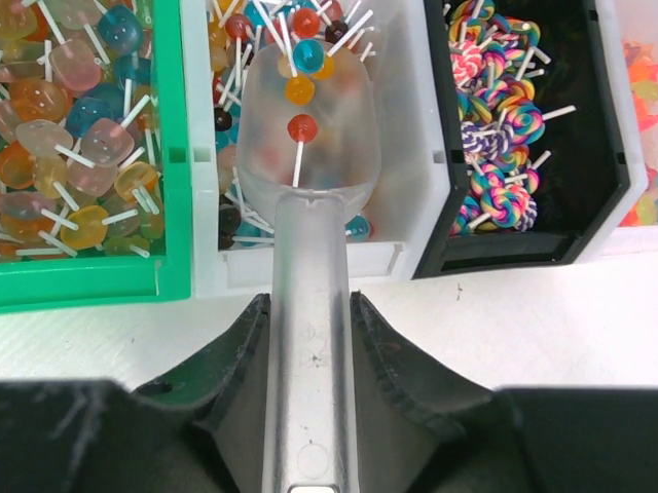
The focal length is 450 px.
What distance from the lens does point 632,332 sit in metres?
0.34

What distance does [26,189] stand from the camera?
205mm

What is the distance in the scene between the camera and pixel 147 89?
0.22m

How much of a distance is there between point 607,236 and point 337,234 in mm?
216

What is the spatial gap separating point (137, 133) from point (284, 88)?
0.256 feet

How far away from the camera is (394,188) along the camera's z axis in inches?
9.58

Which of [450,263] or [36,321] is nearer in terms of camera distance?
[36,321]

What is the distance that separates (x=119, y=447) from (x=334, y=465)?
0.269 feet

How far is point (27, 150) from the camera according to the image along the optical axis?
19.6cm

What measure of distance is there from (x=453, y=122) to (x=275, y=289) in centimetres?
13.4

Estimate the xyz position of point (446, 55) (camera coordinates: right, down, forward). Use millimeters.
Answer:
(59, -96, 224)

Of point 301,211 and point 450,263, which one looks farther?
point 450,263

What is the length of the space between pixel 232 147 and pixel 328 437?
0.554 ft

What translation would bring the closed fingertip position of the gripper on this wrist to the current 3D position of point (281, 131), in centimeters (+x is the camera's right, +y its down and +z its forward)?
(-1.4, -6.6, 3.2)

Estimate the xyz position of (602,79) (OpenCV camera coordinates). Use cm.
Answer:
(16.0, -9.8, 26.3)

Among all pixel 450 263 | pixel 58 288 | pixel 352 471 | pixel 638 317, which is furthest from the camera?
pixel 638 317

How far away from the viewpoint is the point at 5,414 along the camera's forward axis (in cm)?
3.1

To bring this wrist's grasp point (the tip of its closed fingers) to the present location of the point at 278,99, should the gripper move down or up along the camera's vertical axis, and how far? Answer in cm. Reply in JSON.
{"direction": "up", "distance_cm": 8.2}

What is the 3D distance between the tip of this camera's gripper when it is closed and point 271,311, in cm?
1.9

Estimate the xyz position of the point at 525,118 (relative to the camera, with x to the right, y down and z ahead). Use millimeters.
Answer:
(124, -81, 284)

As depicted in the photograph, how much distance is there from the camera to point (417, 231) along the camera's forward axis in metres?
0.23

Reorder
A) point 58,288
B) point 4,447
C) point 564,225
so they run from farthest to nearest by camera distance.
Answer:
point 564,225
point 58,288
point 4,447

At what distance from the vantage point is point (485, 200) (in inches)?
11.13

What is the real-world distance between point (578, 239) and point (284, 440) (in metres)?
0.24

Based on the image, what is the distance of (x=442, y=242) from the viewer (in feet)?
0.78

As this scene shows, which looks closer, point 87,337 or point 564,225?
point 87,337

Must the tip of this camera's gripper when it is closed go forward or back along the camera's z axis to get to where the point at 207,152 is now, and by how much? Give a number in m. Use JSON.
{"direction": "forward", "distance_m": 0.028}
